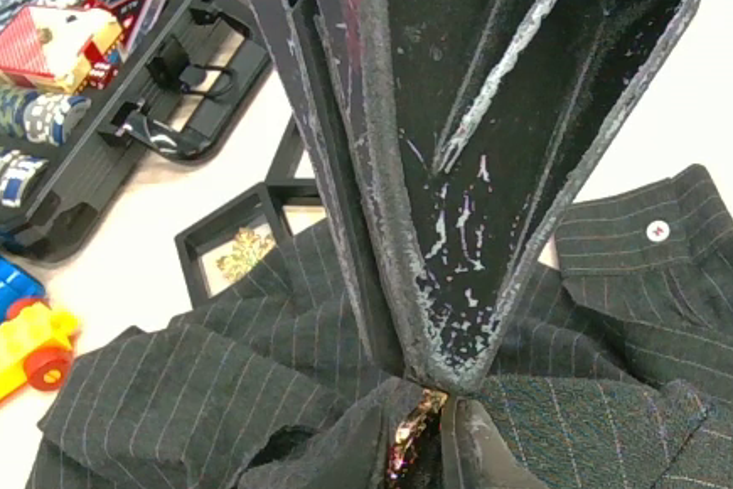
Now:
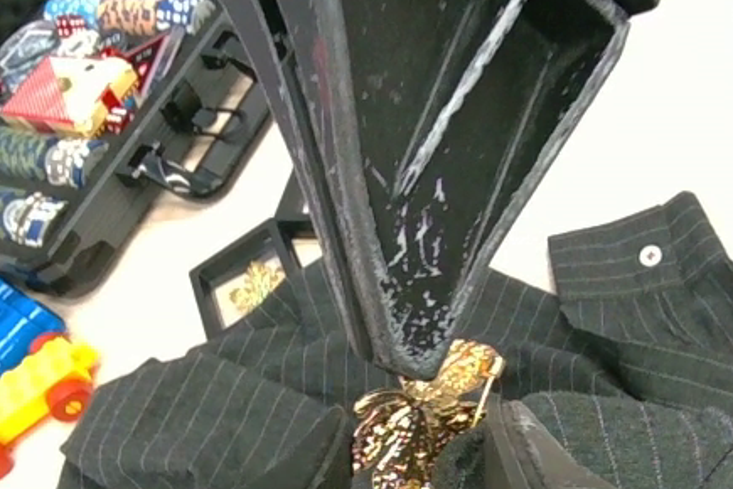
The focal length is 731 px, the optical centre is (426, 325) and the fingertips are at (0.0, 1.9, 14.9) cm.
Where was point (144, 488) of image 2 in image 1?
[130, 469]
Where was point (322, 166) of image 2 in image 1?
[345, 136]
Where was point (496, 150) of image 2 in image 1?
[547, 122]
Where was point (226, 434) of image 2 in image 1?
[216, 412]
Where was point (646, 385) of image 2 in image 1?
[651, 366]
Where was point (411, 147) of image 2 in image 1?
[454, 115]
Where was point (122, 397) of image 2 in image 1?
[105, 371]
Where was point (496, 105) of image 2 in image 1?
[547, 68]
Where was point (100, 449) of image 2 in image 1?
[84, 429]
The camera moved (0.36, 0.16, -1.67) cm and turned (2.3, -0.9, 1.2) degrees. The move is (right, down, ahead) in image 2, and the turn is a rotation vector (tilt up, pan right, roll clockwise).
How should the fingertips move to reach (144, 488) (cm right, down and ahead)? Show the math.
Match in image 1: (130, 469)
Lens distortion: too large to triangulate
Estimated depth ≈ 34.0 cm
Right of the camera = (x - centre x) × depth / focal length = (144 - 426) × 34.0 / 731 = -13.1 cm
Down from the camera = (y - centre y) × depth / focal length = (488 - 325) × 34.0 / 731 = 7.6 cm
From the fingertips = (right, down, depth) - fingertips = (-13.1, 7.6, 34.0) - (0.0, 1.9, 14.9) = (-13.1, 5.7, 19.1) cm
If I closed now, would that point be between the fingertips? no
